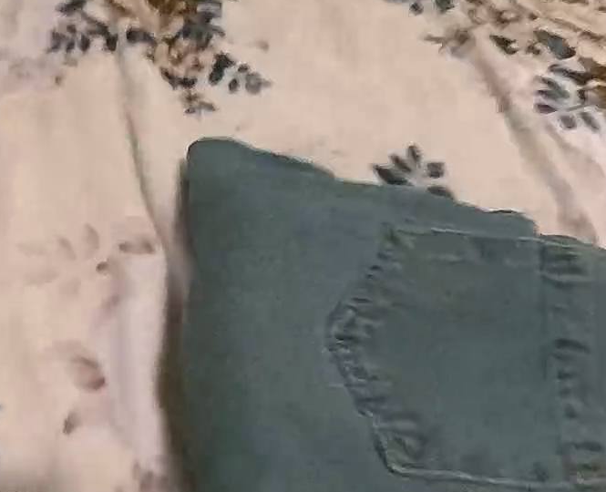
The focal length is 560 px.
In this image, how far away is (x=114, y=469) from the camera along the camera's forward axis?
231mm

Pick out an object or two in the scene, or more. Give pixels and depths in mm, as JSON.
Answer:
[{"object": "blue denim pants", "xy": [418, 382], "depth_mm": 241}]

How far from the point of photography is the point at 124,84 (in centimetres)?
36.8

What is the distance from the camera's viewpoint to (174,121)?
1.155ft

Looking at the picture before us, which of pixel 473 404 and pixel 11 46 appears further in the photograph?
pixel 11 46

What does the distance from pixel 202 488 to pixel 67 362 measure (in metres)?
0.102

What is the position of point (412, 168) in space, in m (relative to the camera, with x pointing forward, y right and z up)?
(0.361, 0.072, 0.052)

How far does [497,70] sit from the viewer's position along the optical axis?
0.441m

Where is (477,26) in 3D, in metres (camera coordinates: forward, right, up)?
(0.476, 0.164, 0.207)

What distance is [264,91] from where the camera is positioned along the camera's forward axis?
37.9cm

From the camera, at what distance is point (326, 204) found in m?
0.288

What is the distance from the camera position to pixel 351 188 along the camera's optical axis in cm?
29.9

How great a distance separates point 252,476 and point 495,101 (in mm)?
343

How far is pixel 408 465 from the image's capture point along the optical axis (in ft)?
0.706

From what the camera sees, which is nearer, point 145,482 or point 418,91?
point 145,482

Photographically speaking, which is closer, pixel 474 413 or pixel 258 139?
pixel 474 413

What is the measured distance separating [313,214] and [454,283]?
0.079m

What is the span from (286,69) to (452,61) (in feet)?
0.466
